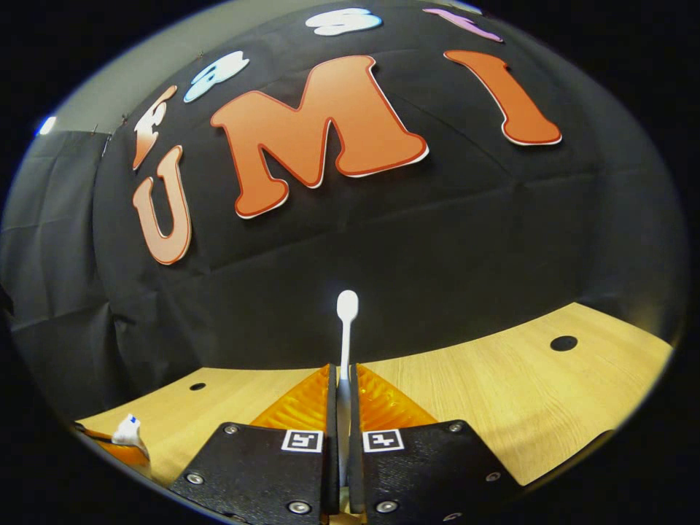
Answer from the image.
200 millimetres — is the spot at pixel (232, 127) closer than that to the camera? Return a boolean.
False

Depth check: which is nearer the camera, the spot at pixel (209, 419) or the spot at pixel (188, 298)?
spot at pixel (209, 419)

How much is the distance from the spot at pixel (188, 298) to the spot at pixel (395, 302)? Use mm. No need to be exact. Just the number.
569

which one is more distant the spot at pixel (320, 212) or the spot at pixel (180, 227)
spot at pixel (180, 227)

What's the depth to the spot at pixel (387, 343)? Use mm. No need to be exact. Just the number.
457

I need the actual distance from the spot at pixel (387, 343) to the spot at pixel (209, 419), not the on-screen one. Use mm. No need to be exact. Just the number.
429

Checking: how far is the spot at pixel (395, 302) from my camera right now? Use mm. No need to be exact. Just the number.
429

